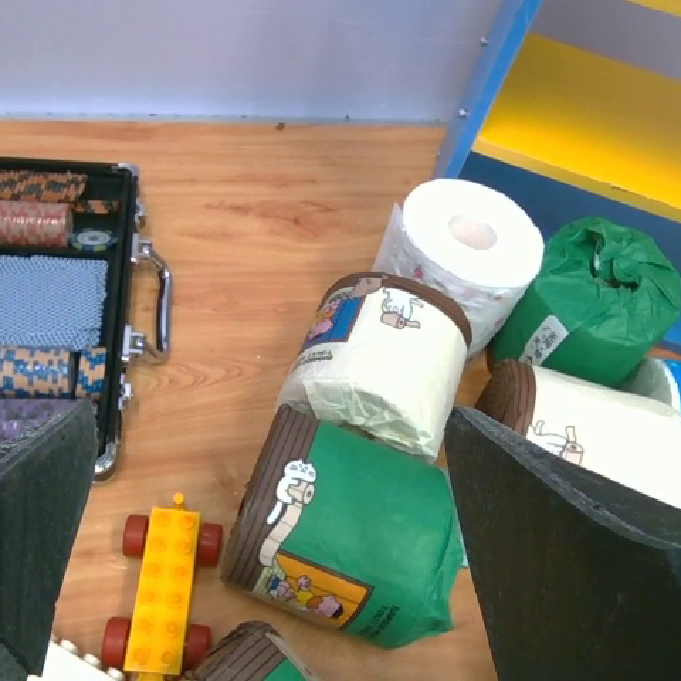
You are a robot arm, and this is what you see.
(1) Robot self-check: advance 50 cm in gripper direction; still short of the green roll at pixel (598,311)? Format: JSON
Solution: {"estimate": false}
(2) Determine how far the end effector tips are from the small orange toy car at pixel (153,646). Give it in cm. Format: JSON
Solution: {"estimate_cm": 26.2}
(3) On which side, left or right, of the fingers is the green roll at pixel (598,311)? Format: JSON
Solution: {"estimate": "right"}
